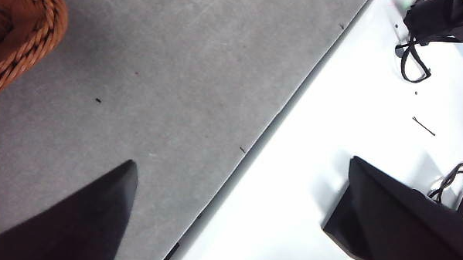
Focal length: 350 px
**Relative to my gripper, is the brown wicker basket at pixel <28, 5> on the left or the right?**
left

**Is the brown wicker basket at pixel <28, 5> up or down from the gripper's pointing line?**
up

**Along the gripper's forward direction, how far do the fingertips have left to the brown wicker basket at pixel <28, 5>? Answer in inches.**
6.4 inches

